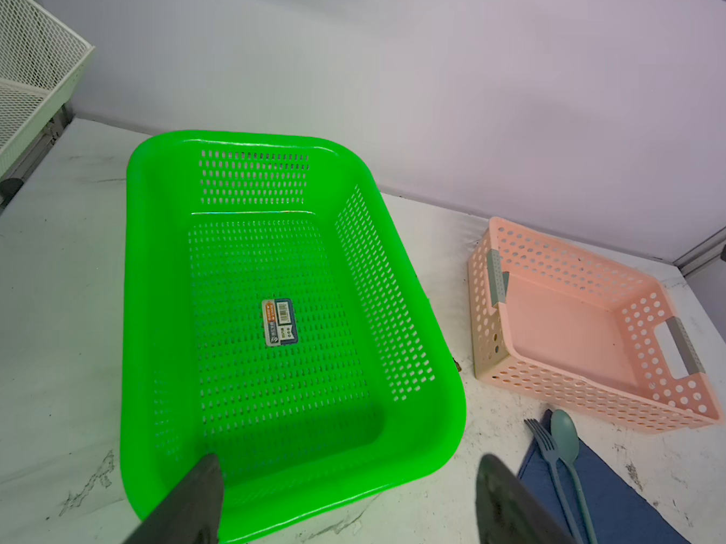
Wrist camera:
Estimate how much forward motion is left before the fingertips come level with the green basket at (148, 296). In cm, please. The green basket at (148, 296) is 19.3 centimeters ahead.
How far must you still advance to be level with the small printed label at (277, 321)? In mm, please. 284 millimeters along the approach axis.
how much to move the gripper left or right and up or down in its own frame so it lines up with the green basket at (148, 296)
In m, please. The alignment correction needed for the green basket at (148, 296) in the gripper's frame is 0.162 meters left and 0.063 meters down.
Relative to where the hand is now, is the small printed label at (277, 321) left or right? Easy: left.
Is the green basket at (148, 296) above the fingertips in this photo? Yes.
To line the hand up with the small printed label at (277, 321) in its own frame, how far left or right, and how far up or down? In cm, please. To center the small printed label at (277, 321) on the tool axis, the gripper moves 8.2 centimeters left and 14.7 centimeters down.
